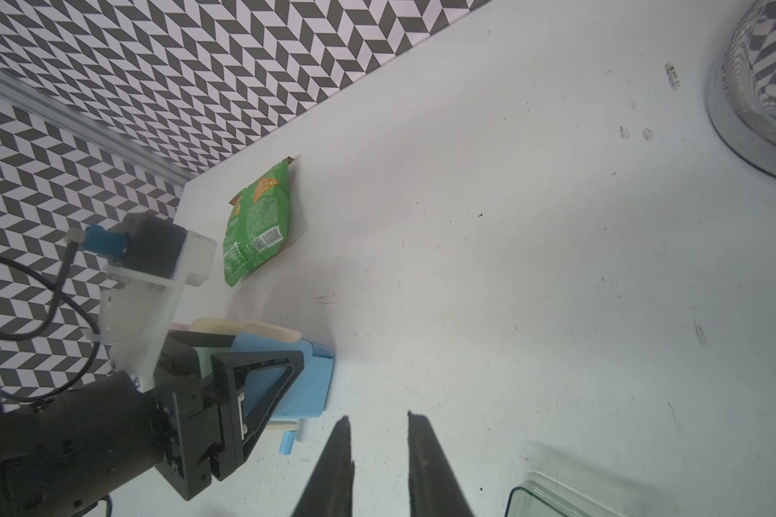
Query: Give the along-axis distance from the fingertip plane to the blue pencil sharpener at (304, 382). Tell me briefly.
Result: 12.0 cm ahead.
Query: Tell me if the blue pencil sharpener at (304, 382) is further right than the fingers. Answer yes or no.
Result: No.
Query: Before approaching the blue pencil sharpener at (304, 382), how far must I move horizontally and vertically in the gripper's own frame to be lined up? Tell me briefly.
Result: Move 4.8 cm left and 11.4 cm down.
